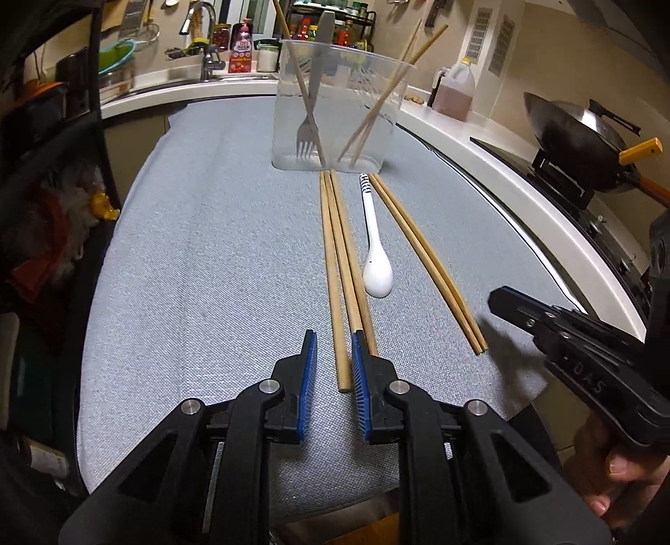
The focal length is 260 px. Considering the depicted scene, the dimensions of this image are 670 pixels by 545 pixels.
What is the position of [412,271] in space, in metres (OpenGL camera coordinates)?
(0.062, 0.001, -0.202)

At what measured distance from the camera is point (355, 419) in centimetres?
11.6

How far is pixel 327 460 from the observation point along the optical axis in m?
0.099

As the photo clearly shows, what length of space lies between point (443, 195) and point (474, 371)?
0.247 metres

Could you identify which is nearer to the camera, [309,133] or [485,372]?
[485,372]

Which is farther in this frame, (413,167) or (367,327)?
(413,167)

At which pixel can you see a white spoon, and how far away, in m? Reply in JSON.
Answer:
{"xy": [377, 268], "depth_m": 0.180}

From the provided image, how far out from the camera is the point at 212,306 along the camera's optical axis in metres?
0.145

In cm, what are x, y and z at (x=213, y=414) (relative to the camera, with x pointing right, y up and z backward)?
(-3.8, -4.5, -6.5)

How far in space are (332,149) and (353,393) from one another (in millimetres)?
261

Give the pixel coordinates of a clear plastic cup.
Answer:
(335, 105)

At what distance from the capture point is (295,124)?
24.8cm

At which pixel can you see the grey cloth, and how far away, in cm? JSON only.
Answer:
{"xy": [209, 251], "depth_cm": 17.5}

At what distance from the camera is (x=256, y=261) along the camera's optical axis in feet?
0.583

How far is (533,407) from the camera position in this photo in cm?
12.5

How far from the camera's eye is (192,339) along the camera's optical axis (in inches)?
4.97

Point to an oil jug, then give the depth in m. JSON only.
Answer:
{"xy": [454, 89], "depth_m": 0.646}

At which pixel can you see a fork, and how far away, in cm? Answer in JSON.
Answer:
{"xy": [307, 134], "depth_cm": 26.0}

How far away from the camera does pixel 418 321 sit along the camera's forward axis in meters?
0.167

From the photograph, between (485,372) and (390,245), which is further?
(390,245)

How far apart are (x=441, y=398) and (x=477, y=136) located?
0.704 m

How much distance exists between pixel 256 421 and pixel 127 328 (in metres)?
0.121

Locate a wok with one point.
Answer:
[577, 134]
